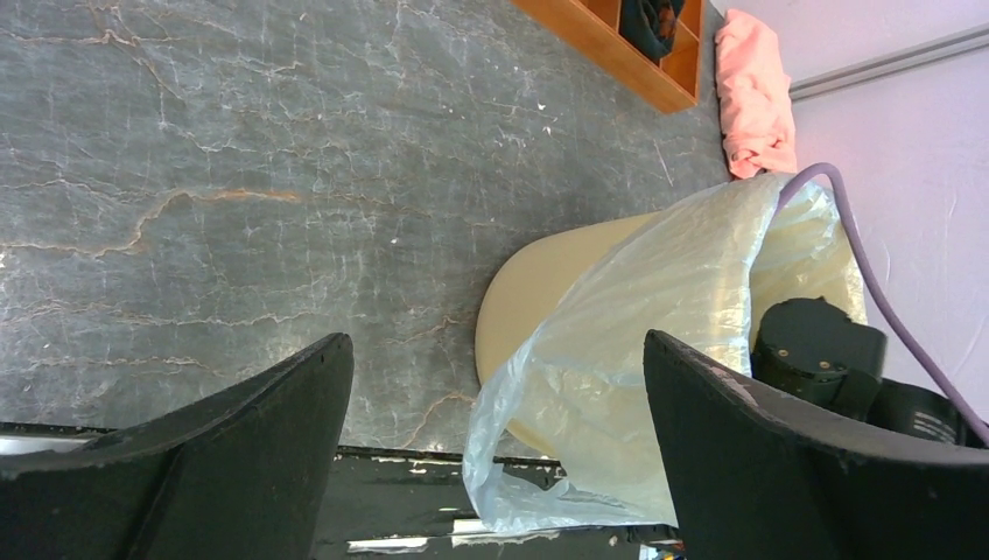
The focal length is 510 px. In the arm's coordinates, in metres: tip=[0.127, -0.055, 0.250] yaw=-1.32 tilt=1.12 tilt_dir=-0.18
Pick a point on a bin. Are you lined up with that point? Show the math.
Bin: pixel (525, 303)
Where the gripper would land, going straight down: (260, 331)
Error right in the picture ≈ 0.183 m
Error up in the picture ≈ 0.018 m
Picture right, in the arm's axes = (cos(yaw), sin(yaw)) = (cos(-1.32), sin(-1.32)) = (0.248, -0.969)
Picture up, in the arm's axes = (-sin(yaw), cos(yaw)) = (0.969, 0.248)
Move = error right × picture right + error up × picture up = 0.183 × (0.248, -0.969) + 0.018 × (0.969, 0.248) = (0.063, -0.173) m
Target = tip + move = (0.127, -0.055) + (0.063, -0.173) = (0.190, -0.228) m
Distance to move = √(0.063² + (-0.173)²) = 0.184 m
Lined up (within 0.02 m)? 0.184 ≥ 0.02, so no
